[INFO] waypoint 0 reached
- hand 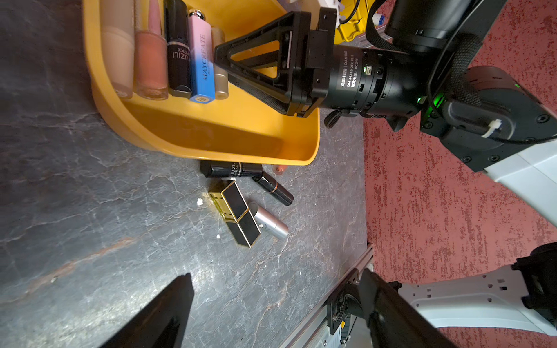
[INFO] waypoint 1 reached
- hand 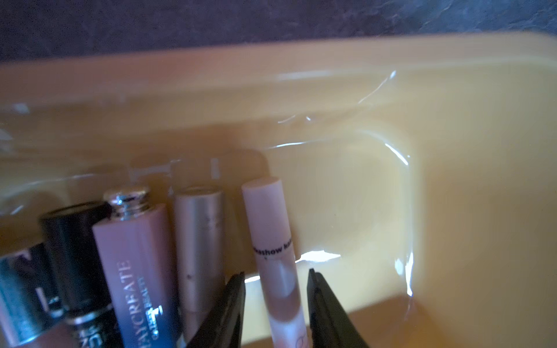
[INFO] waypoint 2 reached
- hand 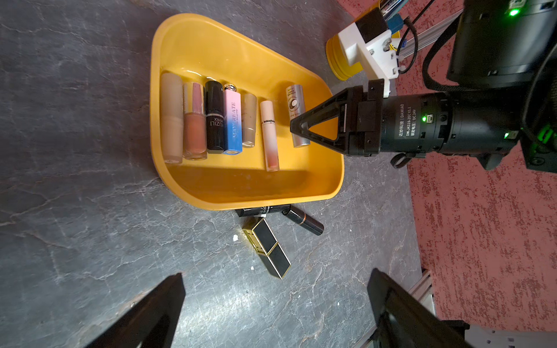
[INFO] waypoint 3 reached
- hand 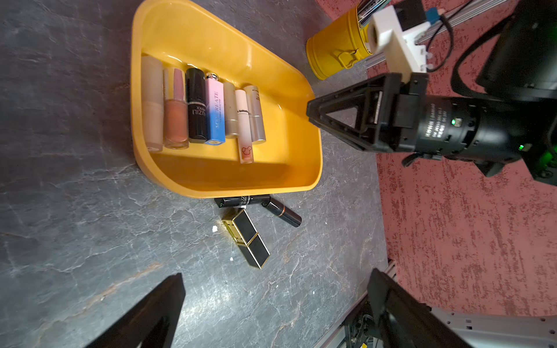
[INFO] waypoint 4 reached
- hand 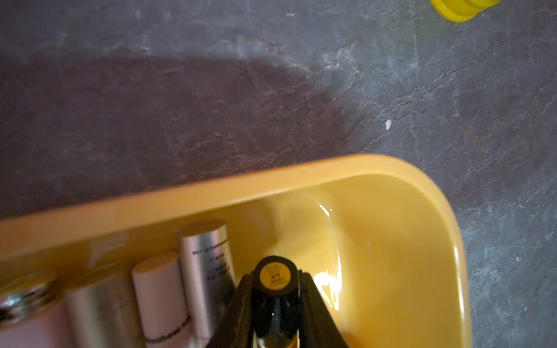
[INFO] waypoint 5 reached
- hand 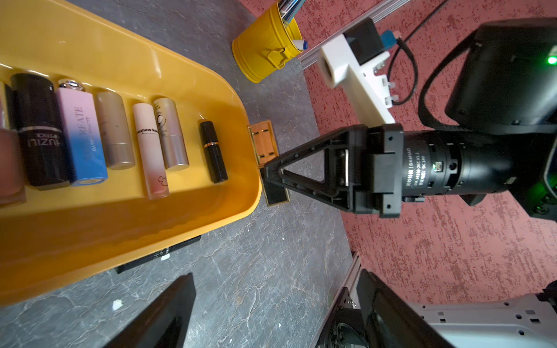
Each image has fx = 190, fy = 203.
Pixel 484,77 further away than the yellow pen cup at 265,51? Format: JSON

{"answer": false}

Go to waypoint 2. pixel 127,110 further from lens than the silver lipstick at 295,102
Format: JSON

{"answer": false}

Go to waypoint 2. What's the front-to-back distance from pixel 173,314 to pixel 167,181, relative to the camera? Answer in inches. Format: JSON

{"answer_in": 2.1}

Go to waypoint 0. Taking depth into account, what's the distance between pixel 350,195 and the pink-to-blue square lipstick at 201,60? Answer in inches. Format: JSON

{"answer_in": 20.2}

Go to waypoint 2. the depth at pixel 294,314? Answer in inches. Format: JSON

{"answer_in": 11.0}

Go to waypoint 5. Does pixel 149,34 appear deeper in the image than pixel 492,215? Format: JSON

{"answer": false}

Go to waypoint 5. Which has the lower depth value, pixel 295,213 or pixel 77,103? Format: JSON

{"answer": "pixel 77,103"}

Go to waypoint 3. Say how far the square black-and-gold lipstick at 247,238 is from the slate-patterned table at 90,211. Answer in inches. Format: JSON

{"answer_in": 5.8}

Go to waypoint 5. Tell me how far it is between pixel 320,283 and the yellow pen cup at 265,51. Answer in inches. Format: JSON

{"answer_in": 18.8}

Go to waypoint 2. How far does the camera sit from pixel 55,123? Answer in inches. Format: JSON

{"answer_in": 6.1}

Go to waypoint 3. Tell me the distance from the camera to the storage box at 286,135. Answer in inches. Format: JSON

{"answer_in": 13.5}

